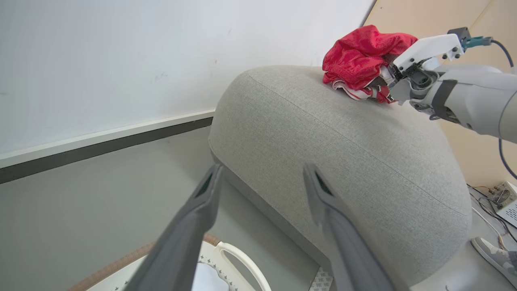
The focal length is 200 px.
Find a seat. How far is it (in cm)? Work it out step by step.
Position in the image: (343, 133)
Opposite edges: (213, 120), (468, 230)
Span in pixels = sqrt((468 - 213)**2 + (230 - 120)**2) = 278 px
True span ~ 53.1 cm
Depth = focal length * true span / span in pixels = 200 * 53.1 / 278 = 38.2 cm
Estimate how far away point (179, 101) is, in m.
0.625
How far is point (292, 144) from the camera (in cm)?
37.9
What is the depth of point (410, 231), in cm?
30.8
